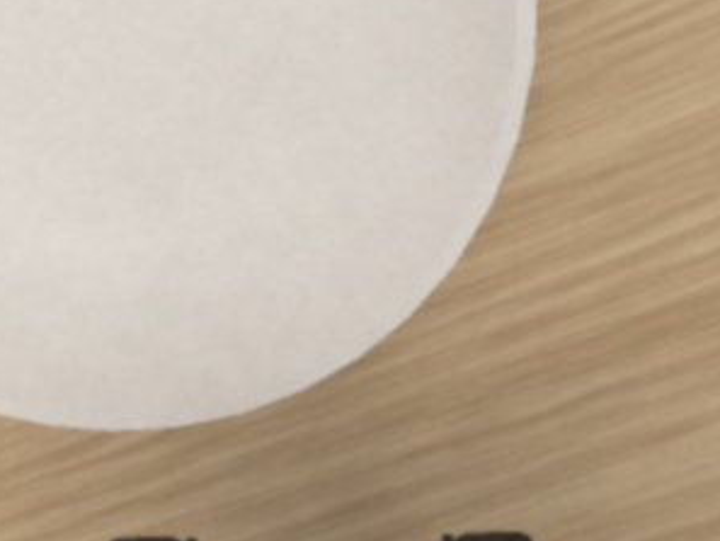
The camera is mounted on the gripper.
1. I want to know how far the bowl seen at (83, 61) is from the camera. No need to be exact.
Roughly 8 inches
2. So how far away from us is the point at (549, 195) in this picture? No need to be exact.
Roughly 9 inches
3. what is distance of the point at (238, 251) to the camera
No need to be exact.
Roughly 8 inches
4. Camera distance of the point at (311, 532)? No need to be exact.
Roughly 10 inches
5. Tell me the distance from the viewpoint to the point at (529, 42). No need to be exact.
Roughly 7 inches
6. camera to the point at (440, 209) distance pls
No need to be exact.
Roughly 8 inches
